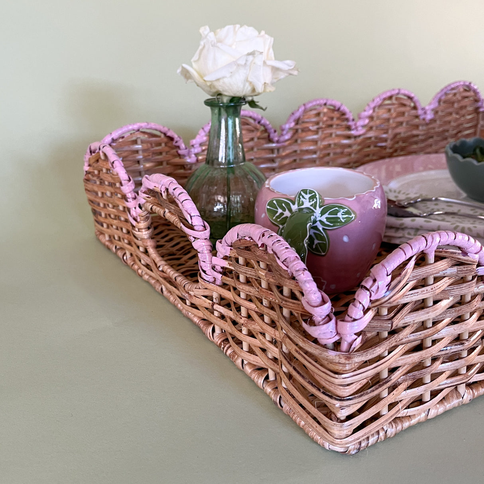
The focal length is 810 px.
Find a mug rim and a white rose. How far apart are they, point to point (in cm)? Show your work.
Mug rim: at (337, 168), depth: about 62.8 cm
White rose: at (235, 63), depth: about 61.0 cm
Gap across the image: about 11.1 cm
Depth gap = 62.8 - 61.0 = 1.8 cm
Total distance = sqrt(gap across the image^2 + depth gap^2) = sqrt(11.1^2 + 1.8^2) = 11.2 cm
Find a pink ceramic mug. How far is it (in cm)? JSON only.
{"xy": [327, 221], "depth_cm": 55.2}
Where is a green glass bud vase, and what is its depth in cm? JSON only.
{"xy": [225, 173], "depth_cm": 67.2}
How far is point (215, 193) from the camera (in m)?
0.669
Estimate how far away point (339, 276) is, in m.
0.569
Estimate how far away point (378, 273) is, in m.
0.468
